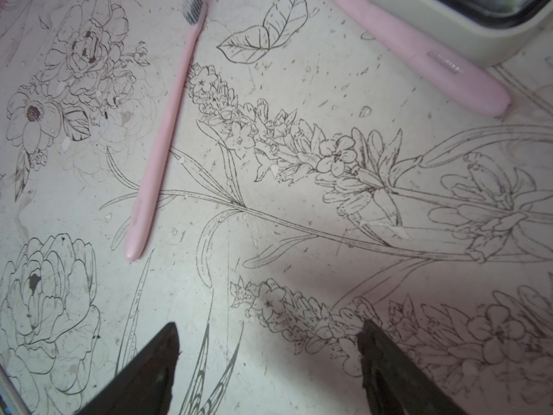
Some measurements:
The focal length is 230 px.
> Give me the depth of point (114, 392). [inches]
2.4 in
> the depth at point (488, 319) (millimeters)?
104 mm
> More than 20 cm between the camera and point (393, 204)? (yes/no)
No
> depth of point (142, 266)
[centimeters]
16.1 cm
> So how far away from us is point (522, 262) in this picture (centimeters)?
10.3 cm
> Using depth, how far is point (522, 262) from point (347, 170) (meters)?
0.081 m
